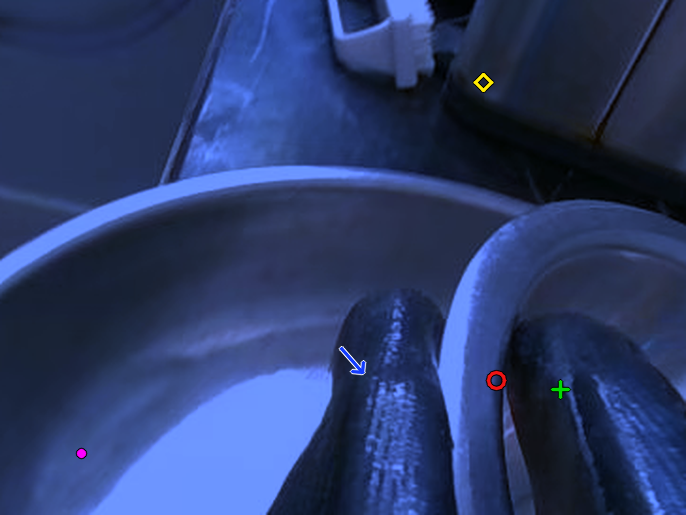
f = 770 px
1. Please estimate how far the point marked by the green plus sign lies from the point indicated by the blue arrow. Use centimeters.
Roughly 2.1 centimeters.
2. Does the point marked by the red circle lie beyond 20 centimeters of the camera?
No.
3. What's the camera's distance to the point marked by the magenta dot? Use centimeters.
Roughly 13.6 centimeters.
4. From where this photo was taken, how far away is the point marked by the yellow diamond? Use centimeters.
Roughly 26.0 centimeters.
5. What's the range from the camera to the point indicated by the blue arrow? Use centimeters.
Roughly 7.8 centimeters.
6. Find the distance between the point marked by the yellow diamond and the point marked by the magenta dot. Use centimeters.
Roughly 18.3 centimeters.
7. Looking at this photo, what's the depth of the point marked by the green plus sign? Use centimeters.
Roughly 7.7 centimeters.
